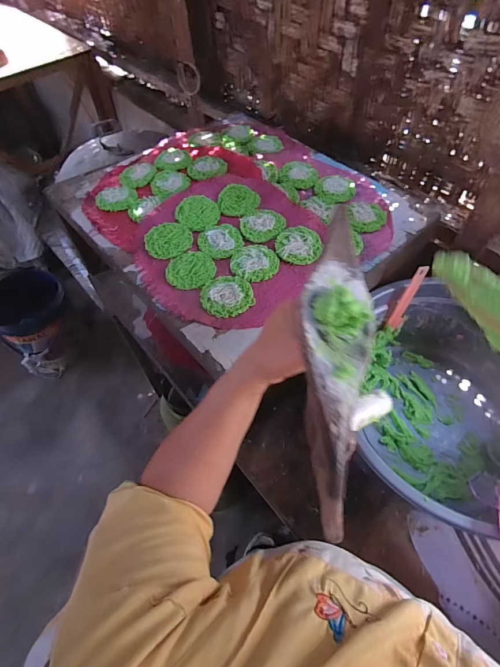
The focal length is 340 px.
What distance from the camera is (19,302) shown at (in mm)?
1336

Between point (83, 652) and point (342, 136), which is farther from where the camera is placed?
point (342, 136)

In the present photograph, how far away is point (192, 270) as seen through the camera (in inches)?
22.06

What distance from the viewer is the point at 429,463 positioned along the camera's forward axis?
23.91 inches

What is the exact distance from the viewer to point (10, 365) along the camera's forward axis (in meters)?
1.498

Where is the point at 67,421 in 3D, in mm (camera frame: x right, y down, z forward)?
(-748, 360, 1391)

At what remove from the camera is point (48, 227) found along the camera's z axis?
1.511 m

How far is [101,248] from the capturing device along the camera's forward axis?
23.38 inches

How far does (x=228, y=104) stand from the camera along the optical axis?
1.201 meters

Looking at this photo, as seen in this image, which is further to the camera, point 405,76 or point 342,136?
point 342,136

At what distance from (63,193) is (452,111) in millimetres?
818

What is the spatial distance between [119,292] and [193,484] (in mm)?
633

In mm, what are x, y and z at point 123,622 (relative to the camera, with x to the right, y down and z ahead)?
(-73, 167, 196)

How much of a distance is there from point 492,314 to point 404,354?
581 mm

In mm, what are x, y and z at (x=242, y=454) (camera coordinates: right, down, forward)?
(-13, 221, 622)

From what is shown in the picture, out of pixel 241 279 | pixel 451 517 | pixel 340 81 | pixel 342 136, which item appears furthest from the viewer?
pixel 342 136

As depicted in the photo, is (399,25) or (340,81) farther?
(340,81)

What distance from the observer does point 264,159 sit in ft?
2.396

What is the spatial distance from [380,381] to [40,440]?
52.52 inches

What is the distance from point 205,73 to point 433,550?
1.412 metres

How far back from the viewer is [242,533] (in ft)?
4.009

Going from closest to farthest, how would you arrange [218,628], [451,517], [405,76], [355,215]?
[218,628] < [451,517] < [355,215] < [405,76]

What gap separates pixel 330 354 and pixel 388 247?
0.415 meters
